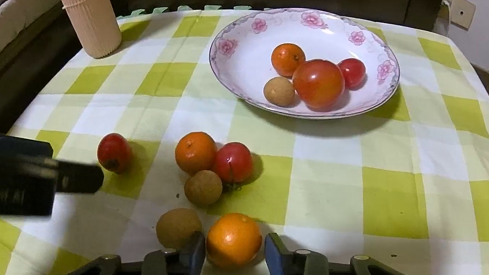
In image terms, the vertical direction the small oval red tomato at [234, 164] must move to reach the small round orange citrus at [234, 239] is down.
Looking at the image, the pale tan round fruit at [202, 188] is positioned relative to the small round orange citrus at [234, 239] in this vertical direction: up.
